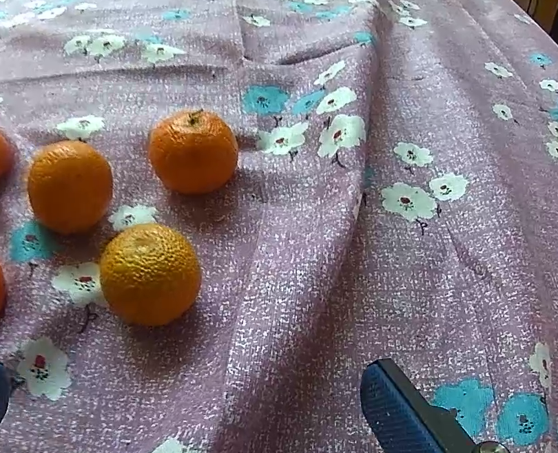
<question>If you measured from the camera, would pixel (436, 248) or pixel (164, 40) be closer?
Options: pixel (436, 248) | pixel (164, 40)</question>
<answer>pixel (436, 248)</answer>
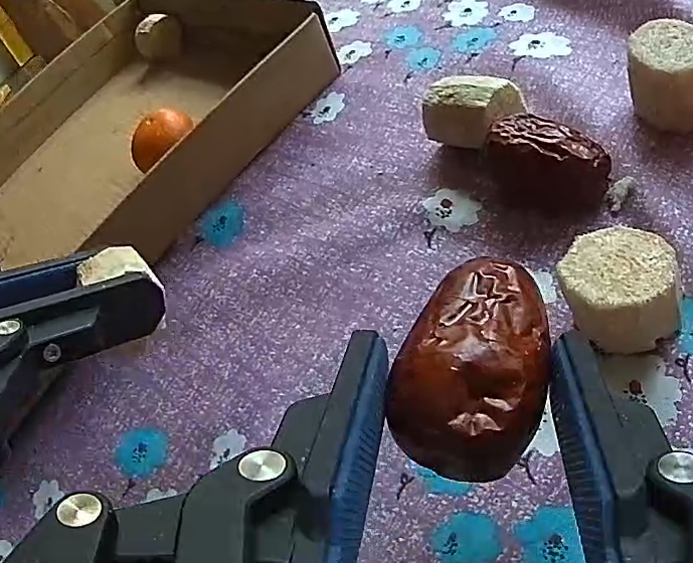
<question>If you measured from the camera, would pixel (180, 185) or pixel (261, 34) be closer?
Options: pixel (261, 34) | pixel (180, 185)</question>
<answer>pixel (180, 185)</answer>
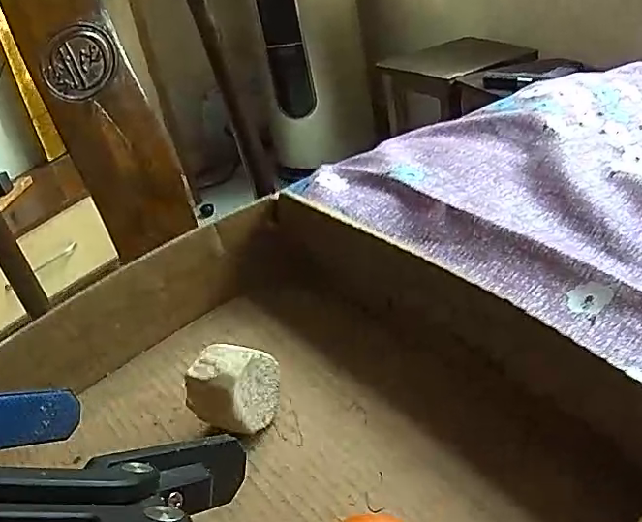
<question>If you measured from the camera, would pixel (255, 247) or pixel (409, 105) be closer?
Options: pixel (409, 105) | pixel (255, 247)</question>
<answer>pixel (255, 247)</answer>
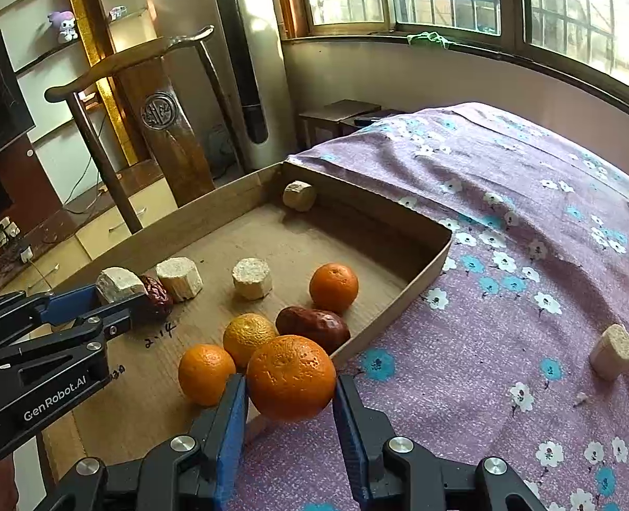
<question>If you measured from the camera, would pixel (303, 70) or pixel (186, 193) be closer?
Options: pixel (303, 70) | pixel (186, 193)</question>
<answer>pixel (186, 193)</answer>
